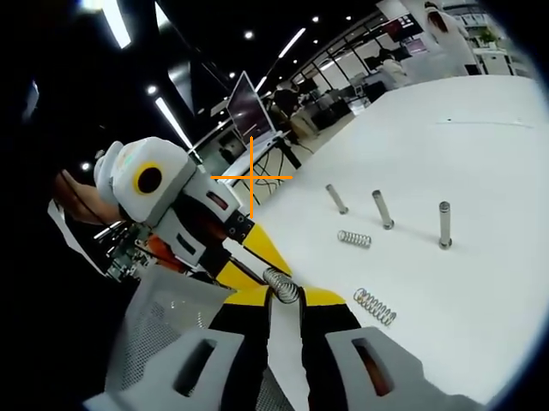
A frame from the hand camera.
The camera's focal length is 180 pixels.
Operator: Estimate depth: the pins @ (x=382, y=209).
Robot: 195 mm
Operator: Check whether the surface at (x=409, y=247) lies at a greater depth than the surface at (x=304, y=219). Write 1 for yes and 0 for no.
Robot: 0
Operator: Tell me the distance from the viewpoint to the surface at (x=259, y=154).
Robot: 514 mm
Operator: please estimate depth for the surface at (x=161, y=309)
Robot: 198 mm
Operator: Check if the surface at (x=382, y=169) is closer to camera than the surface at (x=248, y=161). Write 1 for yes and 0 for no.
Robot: 1
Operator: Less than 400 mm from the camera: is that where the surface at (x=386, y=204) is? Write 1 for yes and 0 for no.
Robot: 1
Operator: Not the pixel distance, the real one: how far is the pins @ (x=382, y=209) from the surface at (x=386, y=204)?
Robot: 60 mm
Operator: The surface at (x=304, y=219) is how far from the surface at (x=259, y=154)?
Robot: 259 mm
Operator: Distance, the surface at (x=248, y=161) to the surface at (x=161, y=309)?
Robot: 457 mm
